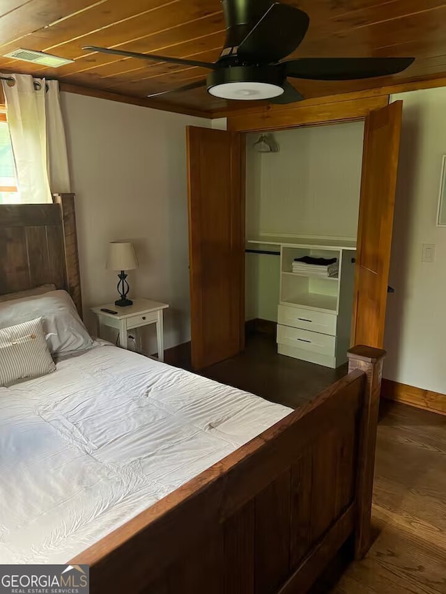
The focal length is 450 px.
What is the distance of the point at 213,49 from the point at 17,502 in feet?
7.26

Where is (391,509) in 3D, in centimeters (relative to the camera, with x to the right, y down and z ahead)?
(86, 108, 229)

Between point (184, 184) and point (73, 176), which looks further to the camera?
point (184, 184)

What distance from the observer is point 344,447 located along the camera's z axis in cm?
179

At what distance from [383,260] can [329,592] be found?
1868 millimetres

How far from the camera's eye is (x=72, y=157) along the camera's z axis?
127 inches

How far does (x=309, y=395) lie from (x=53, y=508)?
243 centimetres

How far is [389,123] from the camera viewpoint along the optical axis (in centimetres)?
277

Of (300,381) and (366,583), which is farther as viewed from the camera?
(300,381)

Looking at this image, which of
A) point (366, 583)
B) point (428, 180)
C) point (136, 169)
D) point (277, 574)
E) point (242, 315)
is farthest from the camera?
point (242, 315)

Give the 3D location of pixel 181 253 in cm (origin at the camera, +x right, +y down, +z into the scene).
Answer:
(-39, -40, 417)

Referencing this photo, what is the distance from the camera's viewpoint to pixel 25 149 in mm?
2900

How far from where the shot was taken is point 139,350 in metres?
3.73

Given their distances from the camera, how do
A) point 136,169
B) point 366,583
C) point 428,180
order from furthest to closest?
point 136,169, point 428,180, point 366,583

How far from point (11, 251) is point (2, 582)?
2.22 metres

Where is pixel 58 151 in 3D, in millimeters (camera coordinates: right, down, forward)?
(-1131, -999, 3074)

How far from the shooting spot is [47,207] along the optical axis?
9.91ft

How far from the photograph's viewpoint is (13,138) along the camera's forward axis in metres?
2.84

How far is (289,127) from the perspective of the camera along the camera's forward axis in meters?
3.68

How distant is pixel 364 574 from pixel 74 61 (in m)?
2.99

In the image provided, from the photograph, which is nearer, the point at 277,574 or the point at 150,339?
the point at 277,574

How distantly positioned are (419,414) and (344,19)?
258cm

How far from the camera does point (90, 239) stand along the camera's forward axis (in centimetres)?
340
